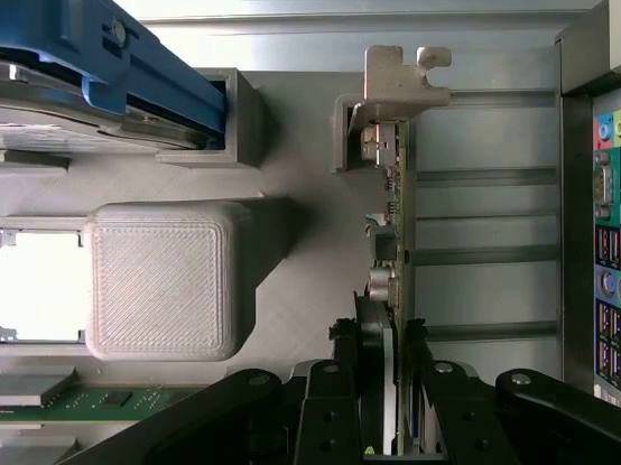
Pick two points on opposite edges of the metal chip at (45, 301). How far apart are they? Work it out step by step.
Physical size ≈ 5.1 cm
Opposite edges: (45, 232), (45, 341)
Size in pixels = 341 - 232 = 109 px
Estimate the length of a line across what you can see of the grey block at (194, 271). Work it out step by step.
Physical size ≈ 2.9 cm
Opposite edges: (192, 200), (197, 361)
Size in pixels = √((197 - 192)² + (361 - 200)²) = 161 px
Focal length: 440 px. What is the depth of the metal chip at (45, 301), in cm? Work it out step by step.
Depth = focal length · physical size / size in pixels = 440 · 5.1 / 109 = 20.6 cm
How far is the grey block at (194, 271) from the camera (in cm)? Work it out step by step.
Depth = focal length · physical size / size in pixels = 440 · 2.9 / 161 = 7.9 cm
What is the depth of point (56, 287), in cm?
20.0
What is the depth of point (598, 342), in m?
0.21
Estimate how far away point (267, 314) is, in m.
0.22
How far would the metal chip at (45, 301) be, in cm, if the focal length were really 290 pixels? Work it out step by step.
Depth = focal length · physical size / size in pixels = 290 · 5.1 / 109 = 13.6 cm
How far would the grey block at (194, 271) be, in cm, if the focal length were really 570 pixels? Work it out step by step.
Depth = focal length · physical size / size in pixels = 570 · 2.9 / 161 = 10.3 cm
